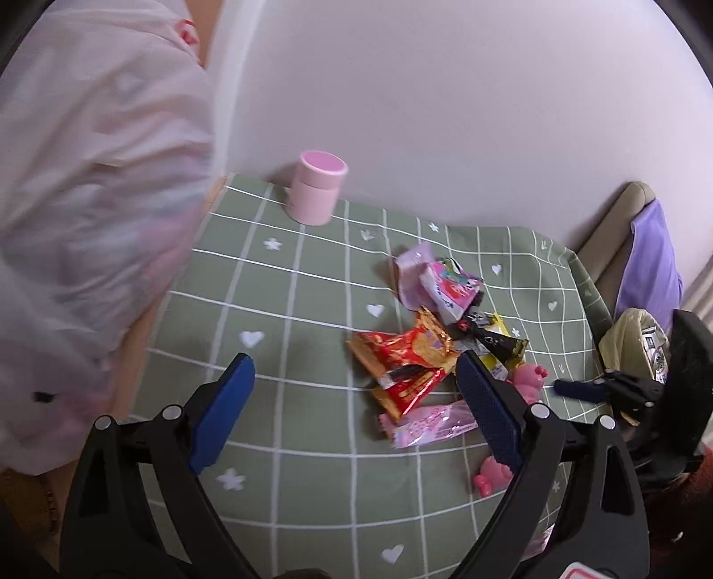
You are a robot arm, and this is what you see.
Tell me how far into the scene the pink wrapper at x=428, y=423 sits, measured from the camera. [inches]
7.2 inches
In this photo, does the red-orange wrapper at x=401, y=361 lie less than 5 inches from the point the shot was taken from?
no
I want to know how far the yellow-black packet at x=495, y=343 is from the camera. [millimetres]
238 millimetres
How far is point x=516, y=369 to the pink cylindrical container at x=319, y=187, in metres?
0.274 metres
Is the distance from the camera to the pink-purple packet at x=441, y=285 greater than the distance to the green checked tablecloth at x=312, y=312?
yes
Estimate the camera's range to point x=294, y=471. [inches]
5.9 inches
